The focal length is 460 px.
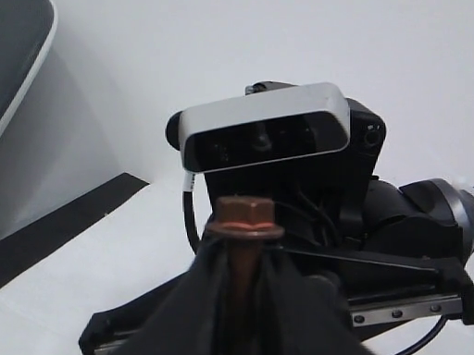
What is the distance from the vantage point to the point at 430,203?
280 mm

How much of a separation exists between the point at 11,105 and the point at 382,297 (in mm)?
481

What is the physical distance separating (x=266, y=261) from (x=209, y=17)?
58.9cm

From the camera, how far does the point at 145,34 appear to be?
0.673 m

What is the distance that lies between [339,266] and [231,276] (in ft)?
0.237

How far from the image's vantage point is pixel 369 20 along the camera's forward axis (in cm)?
58.5

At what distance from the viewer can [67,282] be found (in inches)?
18.78

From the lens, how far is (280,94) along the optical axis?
0.624 feet

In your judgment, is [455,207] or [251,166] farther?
[455,207]

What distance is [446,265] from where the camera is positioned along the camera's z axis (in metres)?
0.178

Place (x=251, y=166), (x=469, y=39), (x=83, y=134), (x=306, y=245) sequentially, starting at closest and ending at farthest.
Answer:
(x=306, y=245), (x=251, y=166), (x=469, y=39), (x=83, y=134)

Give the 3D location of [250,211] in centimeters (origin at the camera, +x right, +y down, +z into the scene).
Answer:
(0.3, 0.8, 10.3)

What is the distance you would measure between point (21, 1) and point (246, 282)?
0.602 metres

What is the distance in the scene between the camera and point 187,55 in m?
0.667

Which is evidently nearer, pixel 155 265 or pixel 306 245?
pixel 306 245

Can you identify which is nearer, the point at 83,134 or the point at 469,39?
the point at 469,39

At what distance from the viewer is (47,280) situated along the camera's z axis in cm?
46.8

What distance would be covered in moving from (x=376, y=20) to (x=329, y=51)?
0.227 ft

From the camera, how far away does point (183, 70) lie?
676 mm

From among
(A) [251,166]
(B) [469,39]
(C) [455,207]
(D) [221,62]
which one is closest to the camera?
(A) [251,166]

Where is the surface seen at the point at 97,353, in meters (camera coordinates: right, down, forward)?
(-0.058, 0.072, 0.192)

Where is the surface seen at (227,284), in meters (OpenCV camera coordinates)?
(-0.002, 0.024, 0.105)

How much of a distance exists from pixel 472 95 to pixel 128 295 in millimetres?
482
